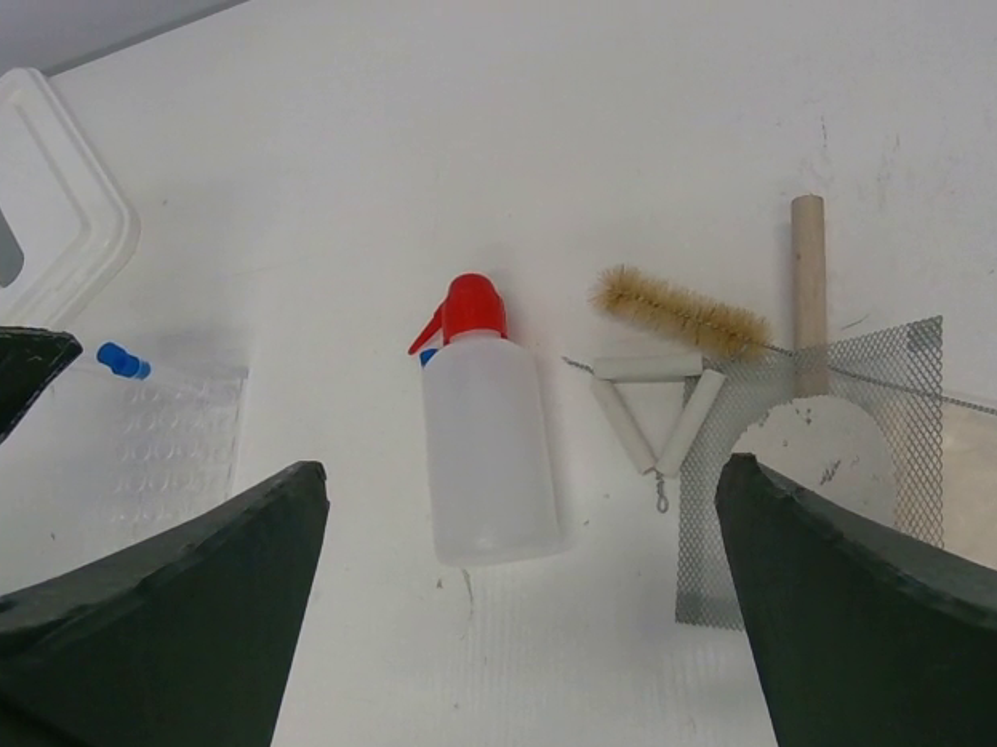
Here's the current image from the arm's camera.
Does a rightward nudge carry the white triangle toward the centre or away from the centre of the image?
=> away from the centre
If x-coordinates increased from the right edge toward the left edge, would the wooden handle have a higher x-coordinate than the bottle at pixel (488, 448)?
=> no
Which way should a virtual pan shift the view, right or left, so that the white triangle drifts toward the centre?
=> right
If you slide a card upward over the picture from the bottom, which of the bottle at pixel (488, 448) or the wooden handle disappears later?
=> the wooden handle
Would a left-to-right scan of this photo reach the wooden handle before the bottle at pixel (488, 448)?
=> no
